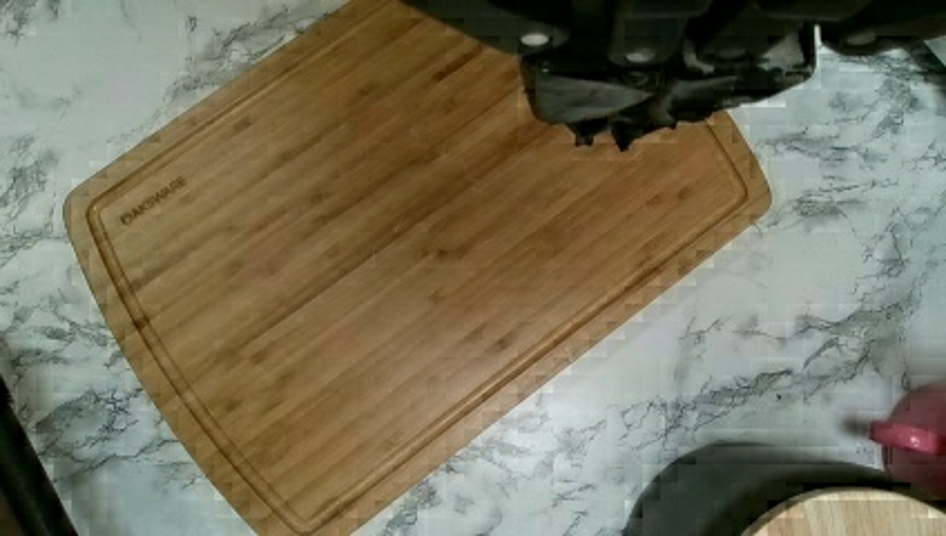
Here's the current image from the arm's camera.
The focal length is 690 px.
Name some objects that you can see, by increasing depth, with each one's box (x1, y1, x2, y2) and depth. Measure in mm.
1. red mug: [870, 382, 946, 498], 386 mm
2. wooden cutting board: [67, 0, 770, 534], 458 mm

